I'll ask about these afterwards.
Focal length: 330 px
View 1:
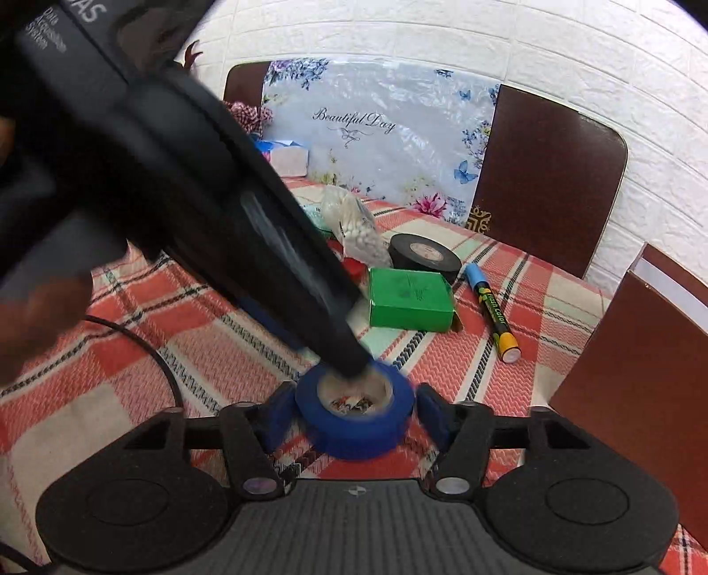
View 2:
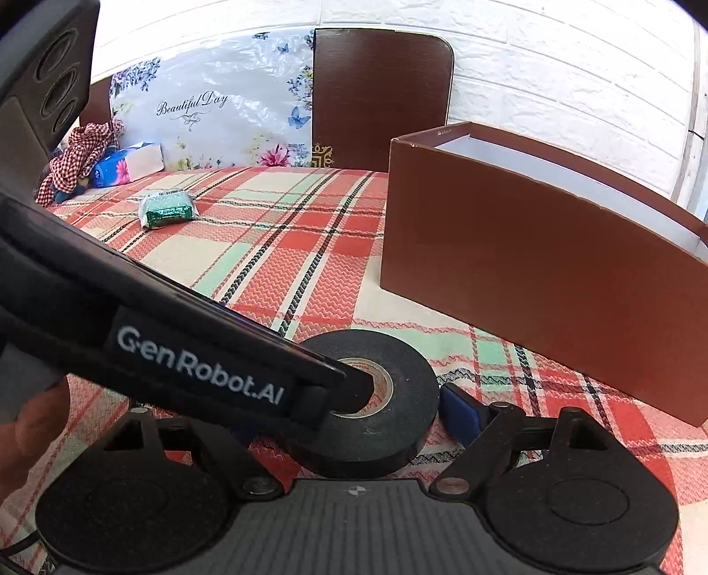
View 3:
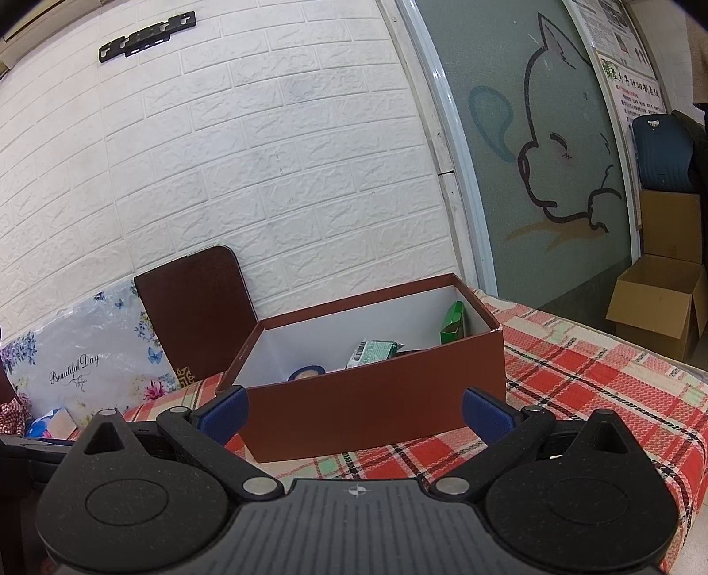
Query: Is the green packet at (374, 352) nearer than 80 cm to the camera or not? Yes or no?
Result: yes
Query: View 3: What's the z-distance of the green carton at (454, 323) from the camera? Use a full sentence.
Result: Judging by eye, the green carton at (454, 323) is 38.0 cm from the camera.
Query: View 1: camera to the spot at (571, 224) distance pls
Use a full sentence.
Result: Along the camera's viewing axis, the spot at (571, 224) is 39.4 cm out.
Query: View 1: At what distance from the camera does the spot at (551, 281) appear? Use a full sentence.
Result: Seen from the camera, the spot at (551, 281) lies at a depth of 35.0 cm.
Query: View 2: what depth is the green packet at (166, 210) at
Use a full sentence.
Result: Judging by eye, the green packet at (166, 210) is 29.4 cm from the camera.
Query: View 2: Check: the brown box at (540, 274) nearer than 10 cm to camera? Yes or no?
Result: no
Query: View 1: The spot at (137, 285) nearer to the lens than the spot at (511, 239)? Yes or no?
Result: yes
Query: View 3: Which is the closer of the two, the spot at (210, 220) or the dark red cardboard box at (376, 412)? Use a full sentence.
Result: Between the spot at (210, 220) and the dark red cardboard box at (376, 412), the one closer to the camera is the dark red cardboard box at (376, 412).
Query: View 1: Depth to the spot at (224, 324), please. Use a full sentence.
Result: Seen from the camera, the spot at (224, 324) lies at a depth of 20.2 cm.
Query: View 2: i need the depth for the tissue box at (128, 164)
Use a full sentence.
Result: The tissue box at (128, 164) lies at roughly 44.0 cm from the camera.
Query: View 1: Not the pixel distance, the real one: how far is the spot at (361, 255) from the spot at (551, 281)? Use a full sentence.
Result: The distance from the spot at (361, 255) to the spot at (551, 281) is 24.5 cm.
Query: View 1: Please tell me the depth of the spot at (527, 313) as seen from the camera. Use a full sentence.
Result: The camera sees the spot at (527, 313) at a depth of 28.4 cm.
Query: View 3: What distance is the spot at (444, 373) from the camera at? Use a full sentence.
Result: The spot at (444, 373) appears at a camera distance of 28.1 cm.
